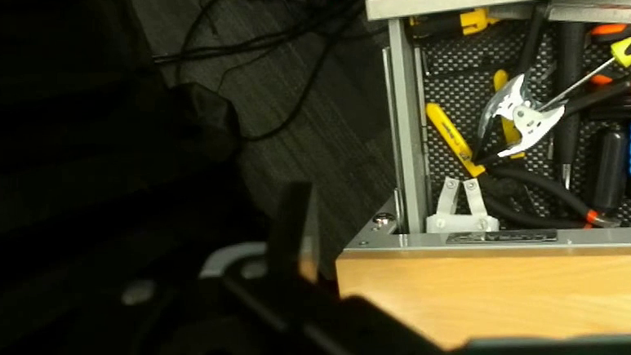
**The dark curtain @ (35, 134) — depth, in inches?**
42.3

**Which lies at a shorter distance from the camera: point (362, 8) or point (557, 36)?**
point (557, 36)

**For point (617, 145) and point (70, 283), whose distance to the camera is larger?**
point (70, 283)

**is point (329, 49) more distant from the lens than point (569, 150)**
yes

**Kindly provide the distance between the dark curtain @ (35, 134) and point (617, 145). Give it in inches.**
37.0

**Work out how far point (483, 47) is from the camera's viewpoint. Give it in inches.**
19.6

